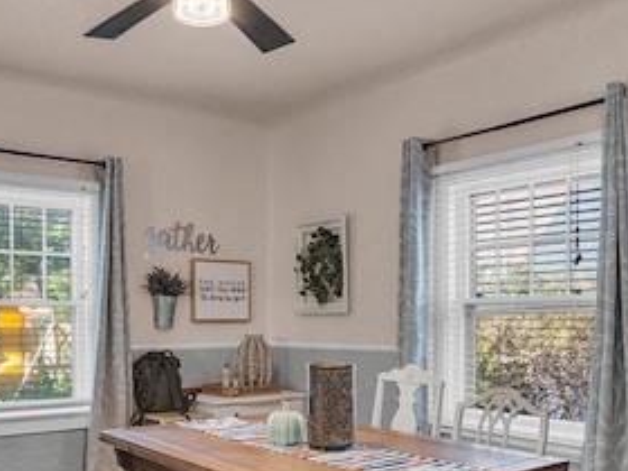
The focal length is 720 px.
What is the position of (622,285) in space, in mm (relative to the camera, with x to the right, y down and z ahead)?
(1316, 231, 3211)

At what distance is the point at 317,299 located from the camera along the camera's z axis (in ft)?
15.8

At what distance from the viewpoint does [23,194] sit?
4189 millimetres

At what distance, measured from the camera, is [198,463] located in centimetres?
216

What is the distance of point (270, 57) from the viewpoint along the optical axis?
13.4 feet

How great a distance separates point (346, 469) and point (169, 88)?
3.05 metres

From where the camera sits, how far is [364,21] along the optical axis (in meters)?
3.64

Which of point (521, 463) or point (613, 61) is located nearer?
point (521, 463)

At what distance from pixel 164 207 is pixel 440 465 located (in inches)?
120

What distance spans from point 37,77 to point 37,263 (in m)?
1.08

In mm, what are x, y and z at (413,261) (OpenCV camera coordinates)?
(542, 155, 4062)

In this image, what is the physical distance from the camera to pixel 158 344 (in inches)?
182

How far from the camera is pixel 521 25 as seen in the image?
3.71 metres

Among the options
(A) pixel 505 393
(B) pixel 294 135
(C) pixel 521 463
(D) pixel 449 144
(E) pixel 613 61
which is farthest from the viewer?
(B) pixel 294 135

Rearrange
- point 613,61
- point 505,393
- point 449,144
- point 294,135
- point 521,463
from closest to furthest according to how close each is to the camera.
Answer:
point 521,463 → point 505,393 → point 613,61 → point 449,144 → point 294,135

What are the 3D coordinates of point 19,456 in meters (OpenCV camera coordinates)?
(-1.73, 1.29, 3.96)

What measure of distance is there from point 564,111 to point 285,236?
2142mm

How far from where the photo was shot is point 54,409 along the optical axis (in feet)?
13.7

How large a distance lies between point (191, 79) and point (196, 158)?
2.34 ft

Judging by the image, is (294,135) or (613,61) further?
(294,135)

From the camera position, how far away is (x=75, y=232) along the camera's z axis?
4397mm

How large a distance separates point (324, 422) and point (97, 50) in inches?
97.7

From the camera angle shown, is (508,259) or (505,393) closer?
(505,393)
